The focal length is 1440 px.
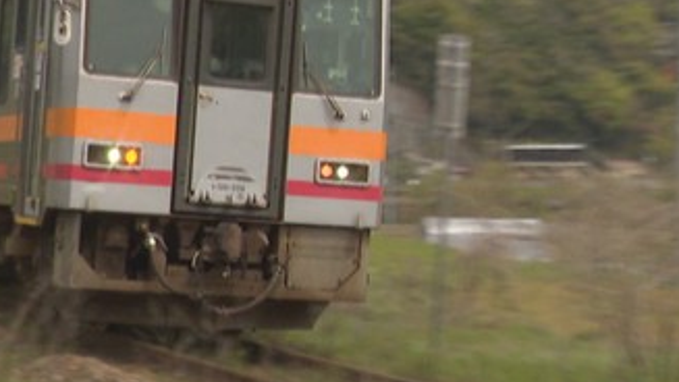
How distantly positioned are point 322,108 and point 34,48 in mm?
2324

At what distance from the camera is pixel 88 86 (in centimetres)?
1009

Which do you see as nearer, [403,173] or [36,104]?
[36,104]

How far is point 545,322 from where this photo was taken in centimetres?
1582

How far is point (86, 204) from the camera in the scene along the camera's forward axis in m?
10.1

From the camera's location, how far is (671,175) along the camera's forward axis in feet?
48.3

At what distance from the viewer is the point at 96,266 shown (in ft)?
34.7

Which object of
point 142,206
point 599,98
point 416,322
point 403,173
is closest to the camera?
point 142,206

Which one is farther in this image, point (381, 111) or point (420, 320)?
point (420, 320)

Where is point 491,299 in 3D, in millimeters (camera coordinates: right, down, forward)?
(1814, 1304, 17361)

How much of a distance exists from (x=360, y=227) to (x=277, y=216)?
721mm

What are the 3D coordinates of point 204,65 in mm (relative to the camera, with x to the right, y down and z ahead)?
(-986, -918, 10443)

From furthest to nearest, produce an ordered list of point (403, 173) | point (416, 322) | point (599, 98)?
point (403, 173), point (599, 98), point (416, 322)

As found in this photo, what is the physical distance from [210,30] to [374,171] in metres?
1.67

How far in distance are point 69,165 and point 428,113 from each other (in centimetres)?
1303

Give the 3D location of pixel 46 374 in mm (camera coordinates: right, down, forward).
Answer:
(-1990, 1249, 9752)

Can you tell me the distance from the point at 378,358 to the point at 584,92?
362 inches

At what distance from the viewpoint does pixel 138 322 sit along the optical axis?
37.6 feet

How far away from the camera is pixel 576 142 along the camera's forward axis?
789 inches

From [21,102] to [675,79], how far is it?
33.7 feet

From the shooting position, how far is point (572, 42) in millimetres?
21188

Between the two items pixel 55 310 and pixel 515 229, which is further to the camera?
pixel 515 229

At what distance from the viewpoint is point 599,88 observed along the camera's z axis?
20099 mm
